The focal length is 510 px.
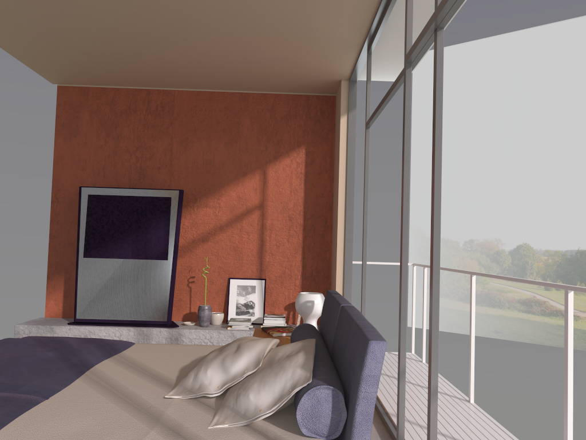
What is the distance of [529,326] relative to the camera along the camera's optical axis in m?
20.1

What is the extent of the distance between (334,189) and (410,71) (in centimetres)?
321

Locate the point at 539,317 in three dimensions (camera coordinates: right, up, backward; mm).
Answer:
(9662, -3795, -19856)

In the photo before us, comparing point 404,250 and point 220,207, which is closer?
point 404,250

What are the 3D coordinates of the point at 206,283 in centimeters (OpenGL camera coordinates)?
(-106, -79, -626)

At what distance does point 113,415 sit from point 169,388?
0.40 m

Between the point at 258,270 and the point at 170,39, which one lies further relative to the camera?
the point at 258,270

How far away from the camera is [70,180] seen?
6286mm

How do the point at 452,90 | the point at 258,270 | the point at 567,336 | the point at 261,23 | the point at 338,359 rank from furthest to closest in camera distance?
the point at 452,90 > the point at 258,270 > the point at 261,23 > the point at 567,336 > the point at 338,359

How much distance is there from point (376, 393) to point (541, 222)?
2065cm

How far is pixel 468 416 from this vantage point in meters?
3.60

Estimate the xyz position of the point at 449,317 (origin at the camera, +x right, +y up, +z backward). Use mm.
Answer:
(6812, -4246, -22087)

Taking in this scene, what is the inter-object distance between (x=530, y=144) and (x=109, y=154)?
18.6 metres

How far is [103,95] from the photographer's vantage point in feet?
20.8

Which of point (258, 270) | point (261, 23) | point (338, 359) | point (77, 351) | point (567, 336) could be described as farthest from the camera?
point (258, 270)

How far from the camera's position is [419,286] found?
23044 millimetres

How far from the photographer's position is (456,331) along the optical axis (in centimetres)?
2187

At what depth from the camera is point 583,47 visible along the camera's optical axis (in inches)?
766

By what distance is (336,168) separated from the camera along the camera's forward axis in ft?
20.0

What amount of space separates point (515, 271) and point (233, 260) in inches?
682

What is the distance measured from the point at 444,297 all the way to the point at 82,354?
830 inches

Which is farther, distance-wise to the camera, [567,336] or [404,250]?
[404,250]

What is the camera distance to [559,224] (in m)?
19.6
